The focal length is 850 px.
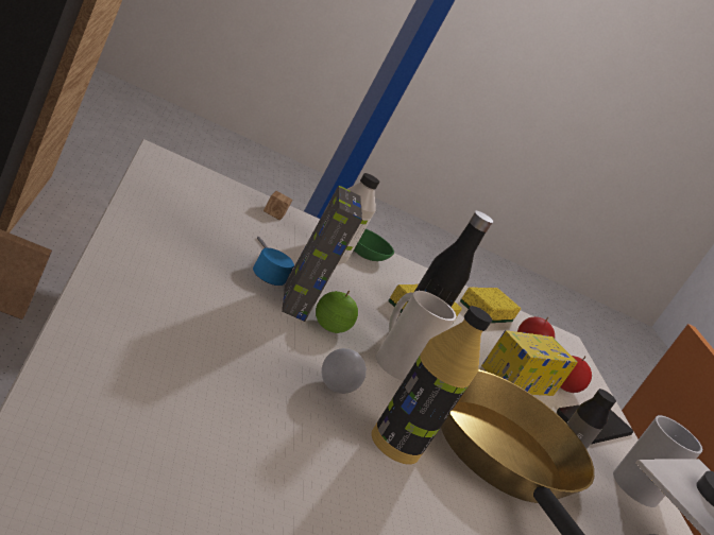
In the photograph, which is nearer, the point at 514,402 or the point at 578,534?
the point at 578,534

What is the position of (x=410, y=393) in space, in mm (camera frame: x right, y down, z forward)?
(62, 146, 986)

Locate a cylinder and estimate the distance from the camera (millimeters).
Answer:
[273, 266], 1233 millimeters

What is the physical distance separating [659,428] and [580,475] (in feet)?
0.506

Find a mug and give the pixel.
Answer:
(412, 331)

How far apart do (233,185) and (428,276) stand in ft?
1.446

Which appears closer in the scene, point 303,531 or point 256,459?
point 303,531

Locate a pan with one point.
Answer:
[520,446]

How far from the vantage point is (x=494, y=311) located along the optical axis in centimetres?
152.2

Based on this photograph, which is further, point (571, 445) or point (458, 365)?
point (571, 445)

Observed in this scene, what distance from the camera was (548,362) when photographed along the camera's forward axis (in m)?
1.328

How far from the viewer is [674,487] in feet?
3.505

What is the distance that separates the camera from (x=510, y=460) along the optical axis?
3.732 ft

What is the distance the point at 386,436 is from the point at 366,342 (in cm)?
24.8

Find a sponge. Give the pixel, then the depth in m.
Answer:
(491, 304), 1.531 m

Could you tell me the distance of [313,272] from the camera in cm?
116.5

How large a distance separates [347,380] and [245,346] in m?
0.135

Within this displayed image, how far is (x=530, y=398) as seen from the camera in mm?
1245

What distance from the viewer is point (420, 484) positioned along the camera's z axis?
992mm

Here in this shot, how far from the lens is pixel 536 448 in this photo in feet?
3.945

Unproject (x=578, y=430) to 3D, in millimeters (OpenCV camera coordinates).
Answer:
(319, 235, 1213)
